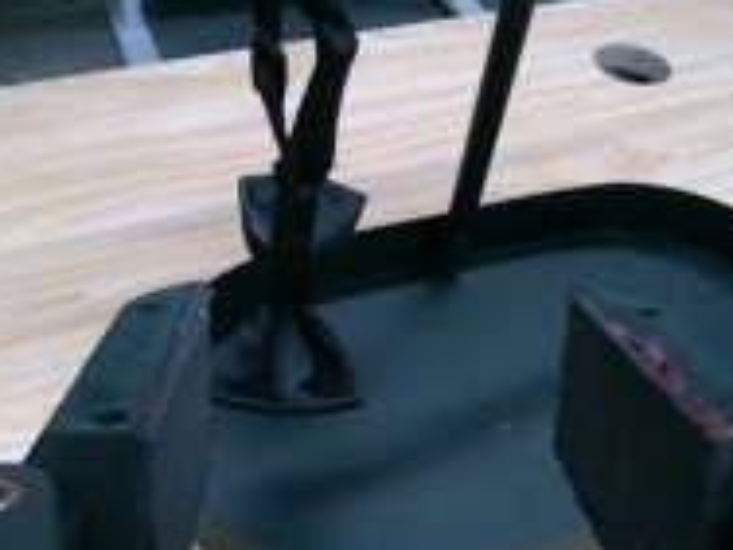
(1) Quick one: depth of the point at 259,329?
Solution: 276 millimeters
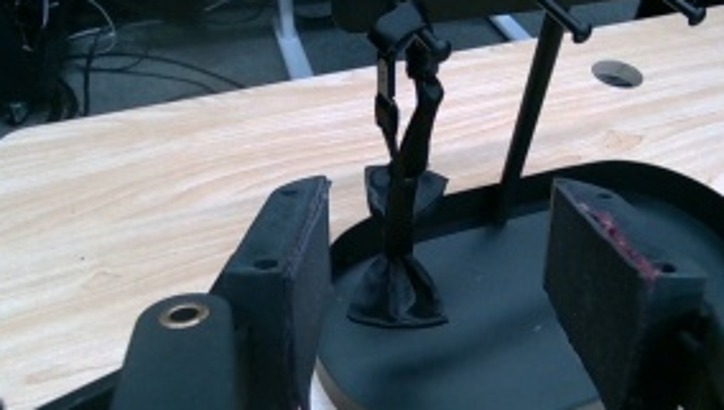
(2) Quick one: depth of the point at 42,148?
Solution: 442 millimeters
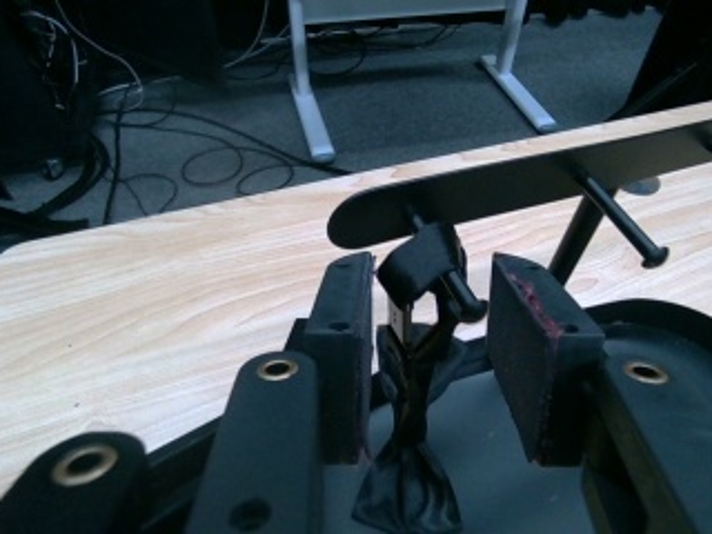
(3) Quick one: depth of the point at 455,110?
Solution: 1634 millimeters
